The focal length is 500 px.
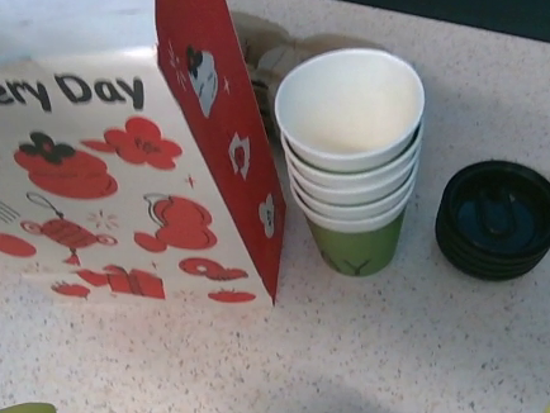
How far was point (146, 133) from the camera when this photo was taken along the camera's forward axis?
253 millimetres

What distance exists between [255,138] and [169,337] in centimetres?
18.6

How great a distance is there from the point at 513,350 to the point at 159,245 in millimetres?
275

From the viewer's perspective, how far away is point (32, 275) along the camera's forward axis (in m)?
0.42

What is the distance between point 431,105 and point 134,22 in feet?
1.05

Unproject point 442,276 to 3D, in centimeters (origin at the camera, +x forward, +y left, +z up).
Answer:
(40.9, -14.1, -5.9)

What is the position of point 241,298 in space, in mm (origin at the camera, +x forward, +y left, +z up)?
(410, 28, -77)

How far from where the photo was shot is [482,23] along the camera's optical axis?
1.899 ft

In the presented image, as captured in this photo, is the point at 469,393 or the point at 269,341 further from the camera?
the point at 269,341

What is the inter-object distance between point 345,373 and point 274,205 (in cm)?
14.9

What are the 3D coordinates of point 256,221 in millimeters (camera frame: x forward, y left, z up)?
(367, 13, -11)

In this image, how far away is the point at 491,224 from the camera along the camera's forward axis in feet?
1.26

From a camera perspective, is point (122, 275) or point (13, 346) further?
point (13, 346)

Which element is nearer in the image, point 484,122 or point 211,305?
point 211,305

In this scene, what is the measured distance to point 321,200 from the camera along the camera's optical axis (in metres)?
0.32

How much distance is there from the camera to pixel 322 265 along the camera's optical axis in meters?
0.43

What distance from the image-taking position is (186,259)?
1.175 feet

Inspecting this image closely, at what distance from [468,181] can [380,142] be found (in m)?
0.09

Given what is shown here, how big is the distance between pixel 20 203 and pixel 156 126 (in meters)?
0.13

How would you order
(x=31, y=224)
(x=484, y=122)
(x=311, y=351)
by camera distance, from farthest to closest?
(x=484, y=122)
(x=311, y=351)
(x=31, y=224)

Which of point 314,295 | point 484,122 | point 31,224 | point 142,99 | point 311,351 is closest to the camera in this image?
point 142,99

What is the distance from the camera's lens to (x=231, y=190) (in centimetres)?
31.1

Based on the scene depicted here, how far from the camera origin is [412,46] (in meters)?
0.58
